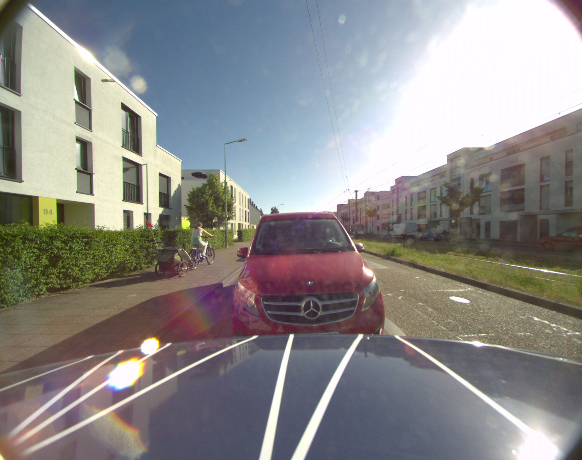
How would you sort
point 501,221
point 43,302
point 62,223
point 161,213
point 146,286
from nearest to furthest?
point 43,302
point 146,286
point 62,223
point 161,213
point 501,221

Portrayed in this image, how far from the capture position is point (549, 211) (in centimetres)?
1996

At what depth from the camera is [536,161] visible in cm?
2099

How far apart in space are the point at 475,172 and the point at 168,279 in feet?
122

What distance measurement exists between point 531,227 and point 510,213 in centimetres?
462

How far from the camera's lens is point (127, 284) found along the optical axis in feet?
19.3

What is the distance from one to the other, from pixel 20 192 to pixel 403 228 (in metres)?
35.8

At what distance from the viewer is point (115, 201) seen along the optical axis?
10.4 metres

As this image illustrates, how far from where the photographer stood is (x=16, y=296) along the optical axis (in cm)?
389

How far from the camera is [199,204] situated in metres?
16.1

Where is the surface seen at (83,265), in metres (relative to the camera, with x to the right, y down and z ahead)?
(-5.22, 0.82, 5.11)

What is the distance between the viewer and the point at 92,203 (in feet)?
30.0

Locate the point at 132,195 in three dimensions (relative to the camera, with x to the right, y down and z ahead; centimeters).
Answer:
(-912, -208, 1164)

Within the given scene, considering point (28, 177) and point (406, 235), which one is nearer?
point (28, 177)

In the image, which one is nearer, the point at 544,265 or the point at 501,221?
the point at 544,265

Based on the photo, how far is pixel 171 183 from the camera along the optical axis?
50.1 feet

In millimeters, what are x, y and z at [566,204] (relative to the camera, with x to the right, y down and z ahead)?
(25214, -2497, 18773)

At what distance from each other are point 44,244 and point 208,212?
12.0 m

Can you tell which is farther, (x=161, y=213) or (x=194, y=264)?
(x=161, y=213)

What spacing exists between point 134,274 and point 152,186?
8429 millimetres

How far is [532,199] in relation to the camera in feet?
69.9

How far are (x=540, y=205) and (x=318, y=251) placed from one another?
3036cm

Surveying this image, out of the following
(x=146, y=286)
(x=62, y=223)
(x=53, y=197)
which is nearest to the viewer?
(x=146, y=286)
